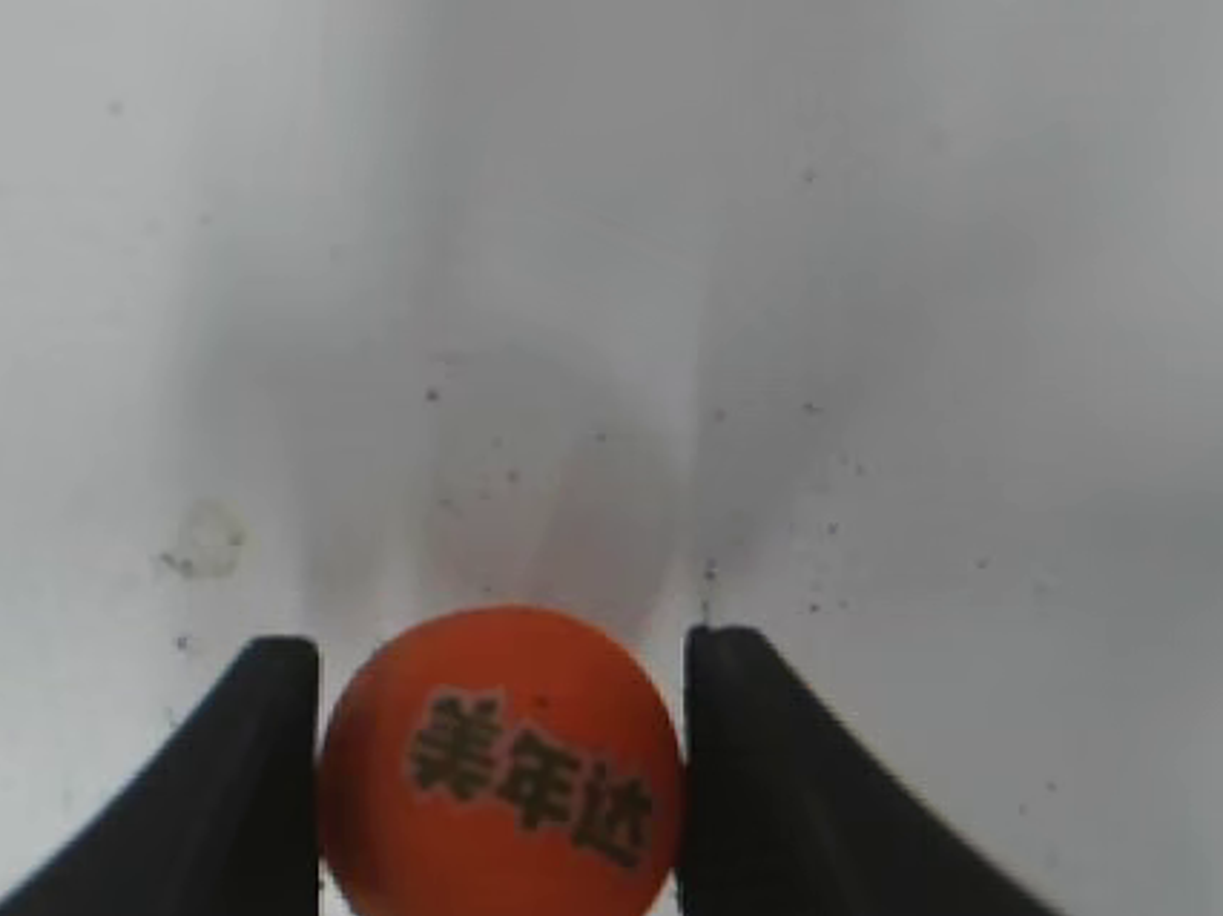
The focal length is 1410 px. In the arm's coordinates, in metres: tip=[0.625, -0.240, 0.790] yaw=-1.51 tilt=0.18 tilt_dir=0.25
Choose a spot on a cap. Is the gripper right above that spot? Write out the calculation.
Cap: at (506, 791)
Going straight down, the gripper lands at: (509, 750)
Offset right in the image ≈ 0.000 m
Offset up in the image ≈ 0.005 m (measured in the arm's xy plane; from this camera angle, the point appears below the landing spot)
Image right, in the arm's axes = (cos(yaw), sin(yaw)) = (cos(-1.51), sin(-1.51)) = (0.061, -0.998)
Image up, in the arm's axes = (-sin(yaw), cos(yaw)) = (0.998, 0.061)
Move = offset right × image right + offset up × image up = 0.000 × (0.061, -0.998) + 0.005 × (0.998, 0.061) = (0.005, 0.000) m
Target = tip + move = (0.625, -0.240) + (0.005, 0.000) = (0.630, -0.240) m
Distance to move = √(0.005² + 0.000²) = 0.005 m
Lined up (within 0.02 m)? 0.005 < 0.02, so yes
